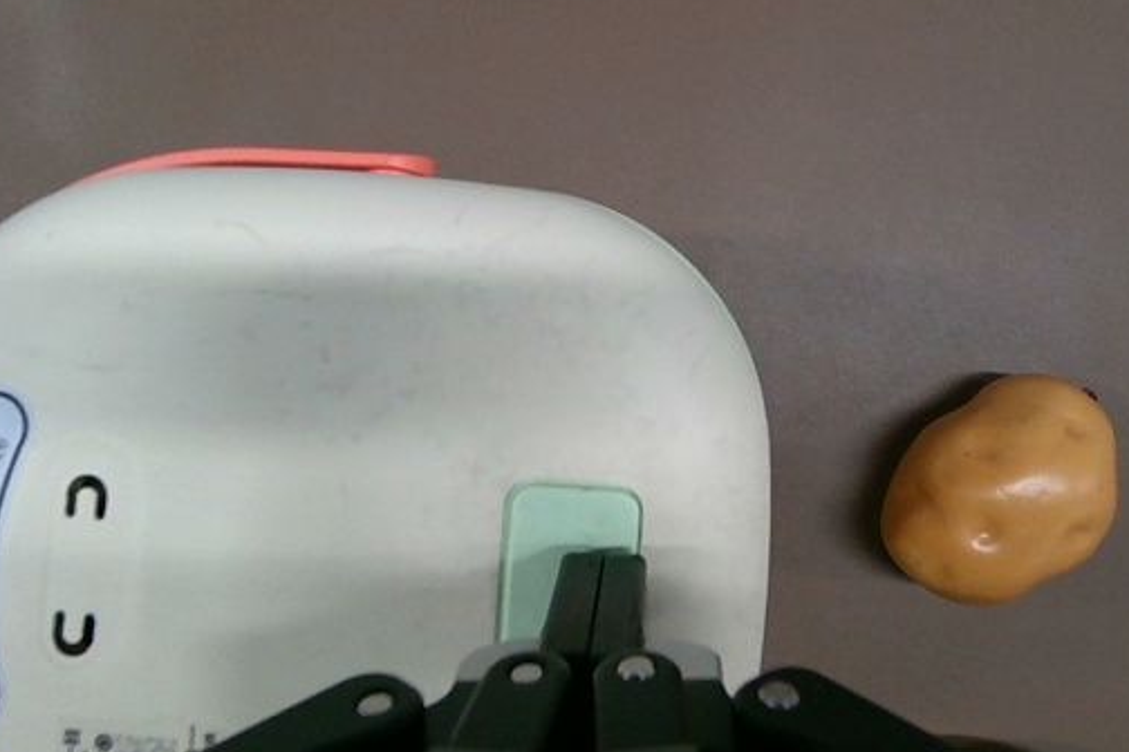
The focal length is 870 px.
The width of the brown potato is 89 mm.
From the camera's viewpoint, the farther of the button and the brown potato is the brown potato.
